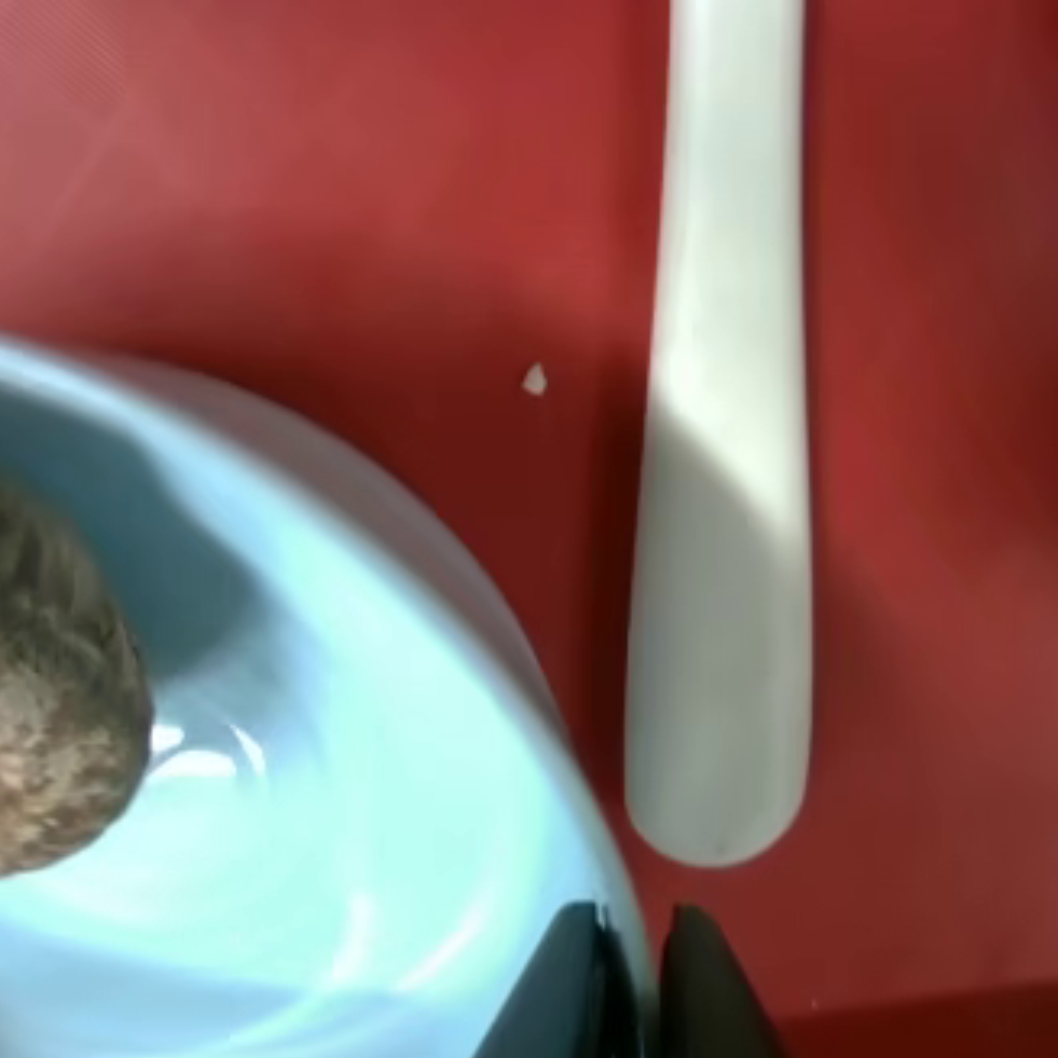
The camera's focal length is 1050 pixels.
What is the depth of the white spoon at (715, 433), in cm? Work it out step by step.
Actual size ≈ 1.7 cm
Opposite edges: (645, 433), (804, 433)
Apparent size = 804 - 645 = 159 px
Depth = focal length · actual size / apparent size = 1050 · 1.7 / 159 = 11.2 cm
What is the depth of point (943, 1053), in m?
0.149
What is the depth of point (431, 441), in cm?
11.2
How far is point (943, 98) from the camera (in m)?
0.104
